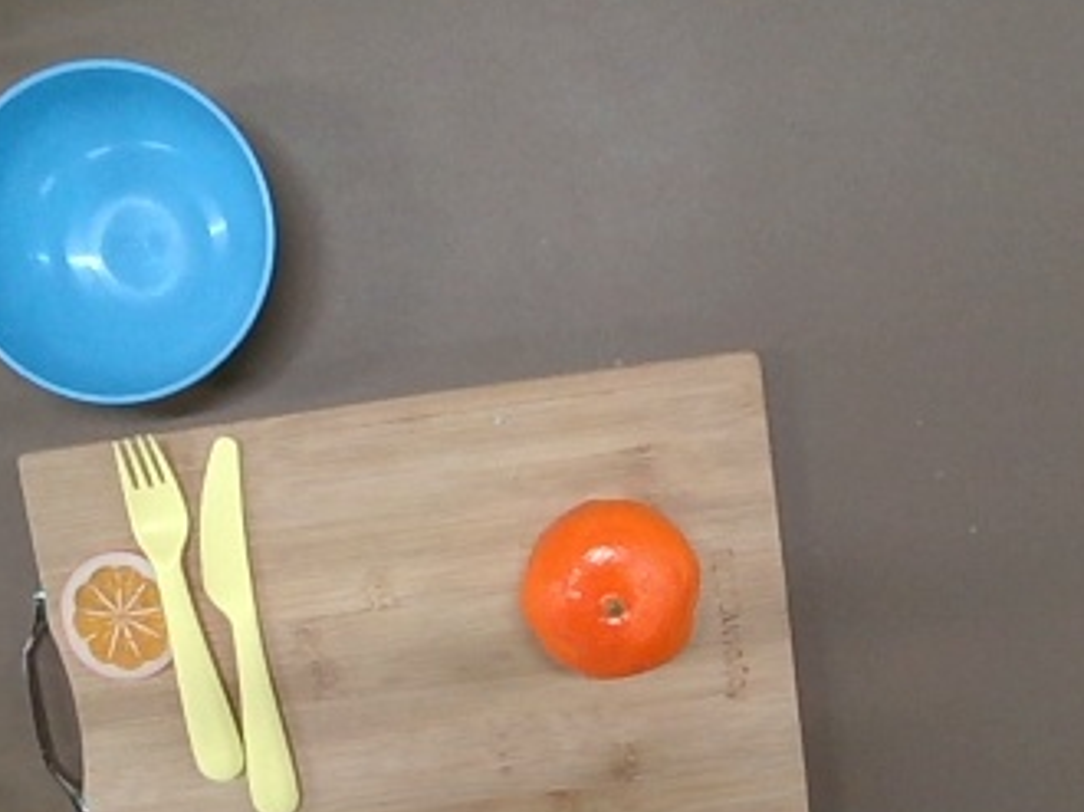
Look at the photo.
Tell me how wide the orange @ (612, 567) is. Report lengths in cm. 7.0 centimeters
